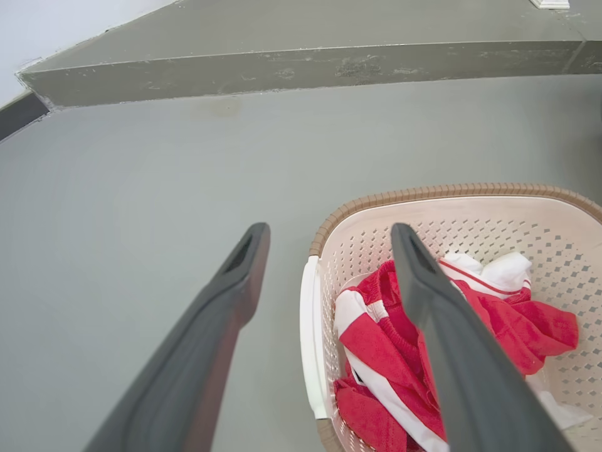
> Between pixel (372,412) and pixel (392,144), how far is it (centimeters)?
Approximately 37.1 centimeters
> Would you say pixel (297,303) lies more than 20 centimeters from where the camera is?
Yes
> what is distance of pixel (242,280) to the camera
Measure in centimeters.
Approximately 8.2 centimeters
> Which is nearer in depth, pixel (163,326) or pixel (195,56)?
Pixel (163,326)
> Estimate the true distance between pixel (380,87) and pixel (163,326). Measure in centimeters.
Approximately 51.2 centimeters
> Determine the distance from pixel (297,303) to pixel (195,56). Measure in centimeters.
Approximately 42.5 centimeters
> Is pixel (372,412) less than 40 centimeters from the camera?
Yes
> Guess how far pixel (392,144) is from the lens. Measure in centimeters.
Approximately 47.6 centimeters
